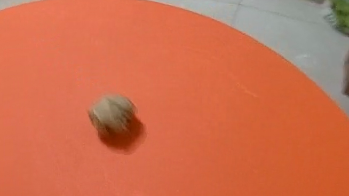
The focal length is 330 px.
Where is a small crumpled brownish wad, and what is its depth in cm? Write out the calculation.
Position in the image: (112, 112)
Edge pixels: (90, 118), (135, 110)
Size in the image = sqrt((135 - 90)**2 + (118 - 110)**2) = 46 px
Real size ~ 2.8 cm
Depth = focal length * real size / size in the image = 330 * 2.8 / 46 = 20.1 cm
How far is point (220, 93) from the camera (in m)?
0.22
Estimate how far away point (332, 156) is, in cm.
19.0
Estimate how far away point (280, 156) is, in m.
0.19
